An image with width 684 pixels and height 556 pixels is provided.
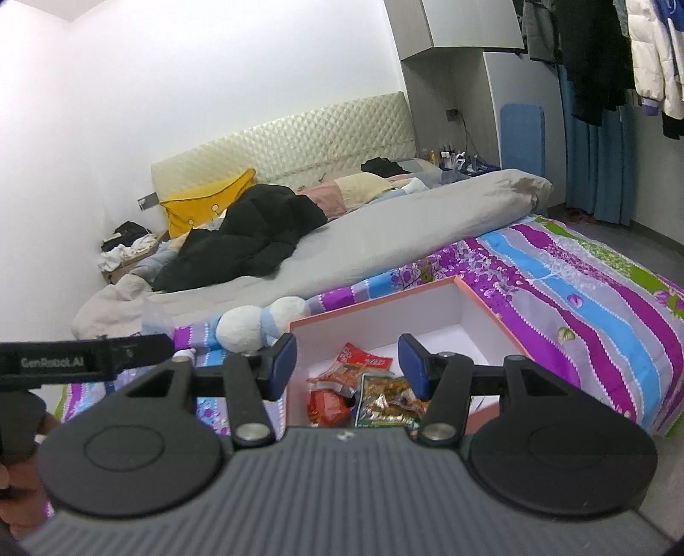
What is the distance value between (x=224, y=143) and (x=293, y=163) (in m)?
0.478

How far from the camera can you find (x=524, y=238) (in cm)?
85.4

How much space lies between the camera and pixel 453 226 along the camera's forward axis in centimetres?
90.6

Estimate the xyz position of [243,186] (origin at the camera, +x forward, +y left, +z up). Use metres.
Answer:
(1.826, 0.632, 0.477)

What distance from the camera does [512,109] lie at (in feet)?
5.048

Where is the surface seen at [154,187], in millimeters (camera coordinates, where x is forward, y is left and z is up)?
(1858, 1333, 538)

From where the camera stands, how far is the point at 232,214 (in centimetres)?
110.3

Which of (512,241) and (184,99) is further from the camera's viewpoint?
(184,99)

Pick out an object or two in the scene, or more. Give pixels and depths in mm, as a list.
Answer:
- pink-rimmed box (482, 308): 491 mm
- white-and-blue plush toy (256, 324): 660 mm

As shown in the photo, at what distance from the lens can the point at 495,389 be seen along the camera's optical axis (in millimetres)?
82

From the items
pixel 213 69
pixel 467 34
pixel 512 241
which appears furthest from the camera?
pixel 213 69

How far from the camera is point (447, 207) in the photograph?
100.1 centimetres

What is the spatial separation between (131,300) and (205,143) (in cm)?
128.0

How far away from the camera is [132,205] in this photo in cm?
189.3

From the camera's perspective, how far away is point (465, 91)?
6.067 feet

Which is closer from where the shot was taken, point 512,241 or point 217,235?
point 512,241

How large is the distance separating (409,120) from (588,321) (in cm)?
188.4

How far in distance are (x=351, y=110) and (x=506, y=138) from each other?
1.010m
